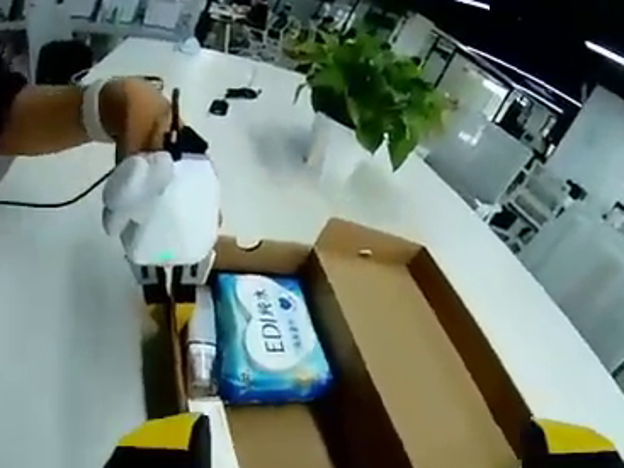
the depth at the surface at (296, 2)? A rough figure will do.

492 centimetres

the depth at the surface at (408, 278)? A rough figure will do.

45 centimetres

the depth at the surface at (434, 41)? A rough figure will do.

527 centimetres

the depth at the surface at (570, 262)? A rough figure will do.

79 centimetres

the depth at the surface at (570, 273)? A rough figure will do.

79 centimetres

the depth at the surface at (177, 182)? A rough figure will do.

22 centimetres

